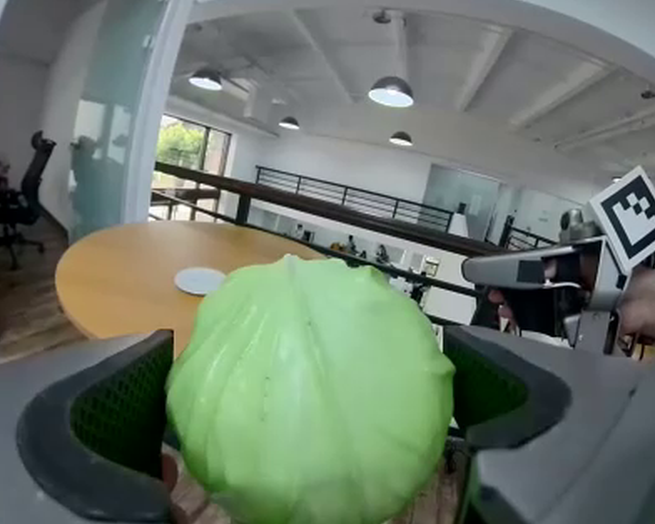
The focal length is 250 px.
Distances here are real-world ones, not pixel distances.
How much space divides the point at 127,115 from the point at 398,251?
239.08 inches

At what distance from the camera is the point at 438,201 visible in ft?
20.846

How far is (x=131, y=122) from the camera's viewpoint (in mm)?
1115

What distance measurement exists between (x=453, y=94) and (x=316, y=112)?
11.915 feet

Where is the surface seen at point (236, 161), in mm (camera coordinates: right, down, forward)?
(-2635, -2860, 6545)

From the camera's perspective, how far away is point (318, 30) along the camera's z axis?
3066 mm

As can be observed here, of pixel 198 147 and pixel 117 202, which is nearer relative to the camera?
pixel 117 202

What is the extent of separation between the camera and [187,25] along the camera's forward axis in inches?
102.47

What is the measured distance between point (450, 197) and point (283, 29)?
5.622 m

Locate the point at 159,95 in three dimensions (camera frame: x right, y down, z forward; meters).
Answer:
(-1.055, -0.999, 1.148)

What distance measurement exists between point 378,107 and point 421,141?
1.458 m

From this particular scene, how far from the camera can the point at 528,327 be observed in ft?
0.747

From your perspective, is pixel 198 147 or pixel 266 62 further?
pixel 198 147

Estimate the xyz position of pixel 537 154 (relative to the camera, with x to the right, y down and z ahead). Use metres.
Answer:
(5.519, -2.496, 5.127)

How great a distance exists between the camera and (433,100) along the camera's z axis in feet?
17.158

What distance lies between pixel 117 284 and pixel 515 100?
271.20 inches

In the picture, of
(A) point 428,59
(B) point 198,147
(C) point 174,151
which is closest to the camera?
(A) point 428,59

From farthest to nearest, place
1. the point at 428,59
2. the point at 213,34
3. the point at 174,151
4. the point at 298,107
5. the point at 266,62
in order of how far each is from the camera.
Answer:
the point at 298,107
the point at 174,151
the point at 266,62
the point at 428,59
the point at 213,34

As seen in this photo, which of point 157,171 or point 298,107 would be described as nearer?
point 157,171

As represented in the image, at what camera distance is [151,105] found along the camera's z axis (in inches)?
44.63

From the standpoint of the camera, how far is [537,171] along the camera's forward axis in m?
5.286

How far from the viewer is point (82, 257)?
570 millimetres

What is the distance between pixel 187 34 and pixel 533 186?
8580 mm
